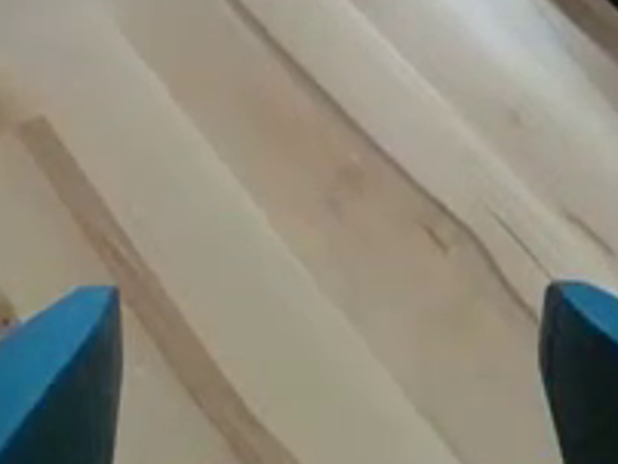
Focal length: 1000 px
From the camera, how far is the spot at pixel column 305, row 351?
314 mm
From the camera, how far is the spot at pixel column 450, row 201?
352 mm
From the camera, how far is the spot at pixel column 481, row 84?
383 mm
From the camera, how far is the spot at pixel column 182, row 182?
341 mm
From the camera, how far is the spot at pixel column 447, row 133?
368 mm
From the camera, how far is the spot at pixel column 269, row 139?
355 mm
